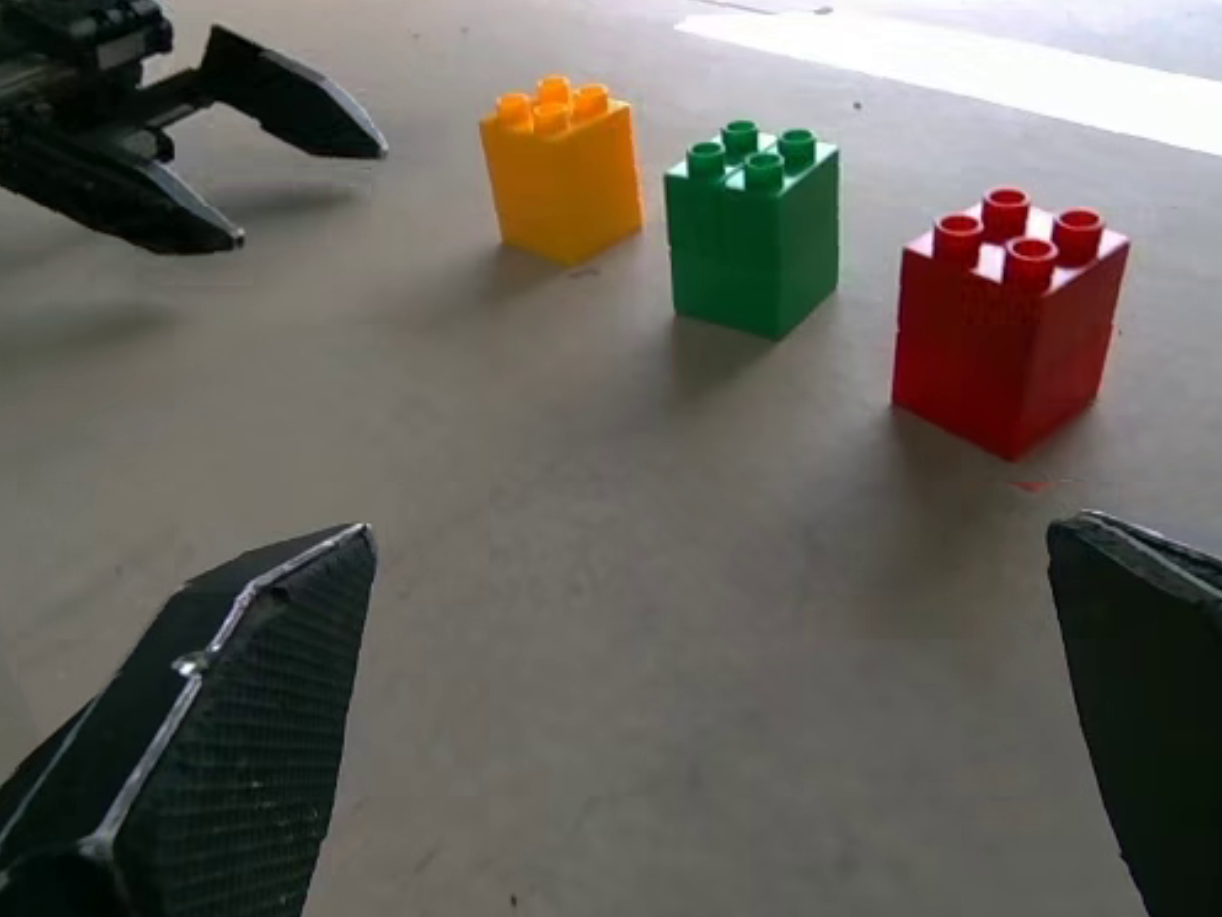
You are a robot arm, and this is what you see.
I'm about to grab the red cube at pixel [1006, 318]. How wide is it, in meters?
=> approximately 0.044 meters
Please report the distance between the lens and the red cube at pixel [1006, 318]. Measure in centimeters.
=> approximately 18.2 centimeters
